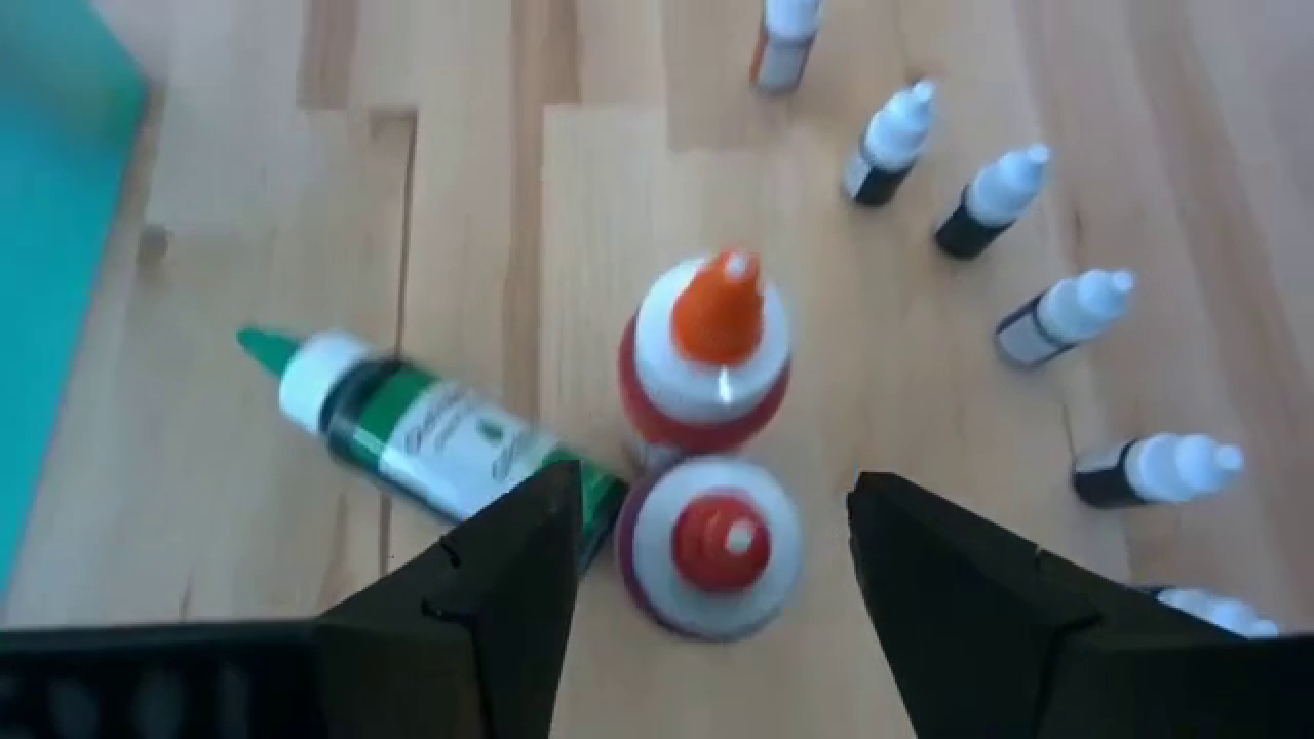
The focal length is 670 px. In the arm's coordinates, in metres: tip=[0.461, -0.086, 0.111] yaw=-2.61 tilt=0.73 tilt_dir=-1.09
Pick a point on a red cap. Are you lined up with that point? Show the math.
Red cap: pixel (719, 536)
Spot straight below the gripper: (723, 491)
Offset right in the picture: about -0.002 m
Offset up in the picture: about -0.008 m
Picture right, in the arm's axes = (cos(yaw), sin(yaw)) = (cos(-2.61), sin(-2.61)) = (-0.862, -0.507)
Picture up, in the arm's axes = (-sin(yaw), cos(yaw)) = (0.507, -0.862)
Move = offset right * picture right + offset up * picture up = -0.002 * (-0.862, -0.507) + (-0.008) * (0.507, -0.862) = (-0.002, 0.008) m
Target = tip + move = (0.461, -0.086) + (-0.002, 0.008) = (0.459, -0.078) m
Length of the move = sqrt((-0.002)^2 + 0.008^2) = 0.008 m
Lined up (within 0.02 m)? 0.008 < 0.02, so yes
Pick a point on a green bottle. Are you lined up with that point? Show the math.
Green bottle: pixel (399, 419)
Spot straight below the gripper: (723, 491)
Offset right in the picture: about -0.075 m
Offset up in the picture: about 0.030 m
Picture right, in the arm's axes = (cos(yaw), sin(yaw)) = (cos(-2.61), sin(-2.61)) = (-0.862, -0.507)
Picture up, in the arm's axes = (-sin(yaw), cos(yaw)) = (0.507, -0.862)
Move = offset right * picture right + offset up * picture up = -0.075 * (-0.862, -0.507) + 0.030 * (0.507, -0.862) = (0.080, 0.012) m
Target = tip + move = (0.461, -0.086) + (0.080, 0.012) = (0.541, -0.074) m
Length of the move = sqrt(0.080^2 + 0.012^2) = 0.081 m
Lined up (within 0.02 m)? 0.081 >= 0.02, so no
